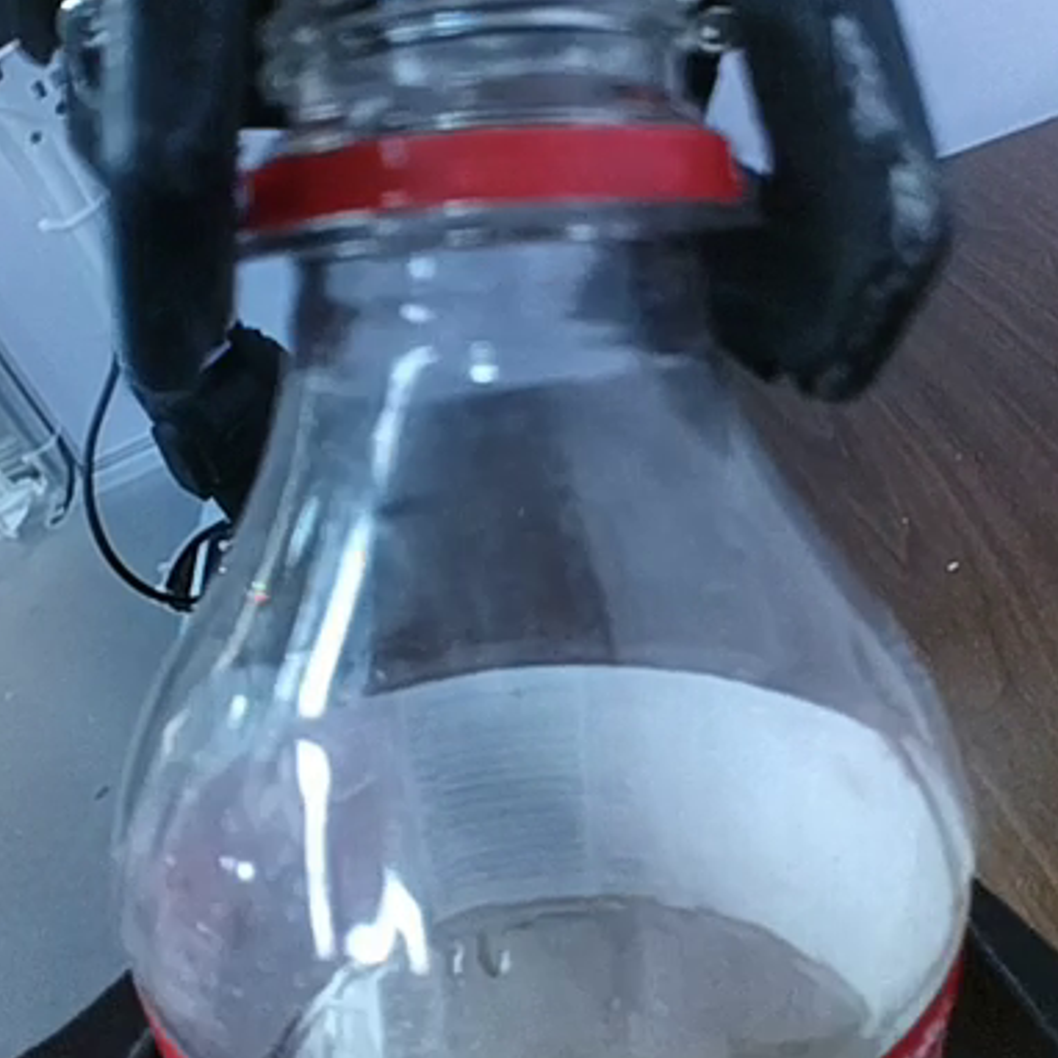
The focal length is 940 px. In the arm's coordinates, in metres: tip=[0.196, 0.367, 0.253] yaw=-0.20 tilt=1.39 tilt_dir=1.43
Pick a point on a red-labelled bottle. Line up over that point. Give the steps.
Red-labelled bottle: at (538, 668)
Going straight down, the gripper lands at: (594, 916)
Gap right in the image ~ 0.012 m (measured in the arm's xy plane; from this camera angle, the point appears left of the landing spot)
Gap up in the image ~ -0.005 m (measured in the arm's xy plane; from this camera angle, the point appears above the landing spot)
Image right, in the arm's axes = (cos(yaw), sin(yaw)) = (cos(-0.20), sin(-0.20)) = (0.980, -0.199)
Image up, in the arm's axes = (-sin(yaw), cos(yaw)) = (0.199, 0.980)
Move = gap right * image right + gap up * image up = 0.012 * (0.980, -0.199) + (-0.005) * (0.199, 0.980) = (0.011, -0.007) m
Goal = tip + move = (0.196, 0.367) + (0.011, -0.007) = (0.207, 0.360) m
Length of the move = sqrt(0.011**2 + (-0.007)**2) = 0.013 m
Lined up to begin with (within 0.02 m)? 0.013 < 0.02, so yes
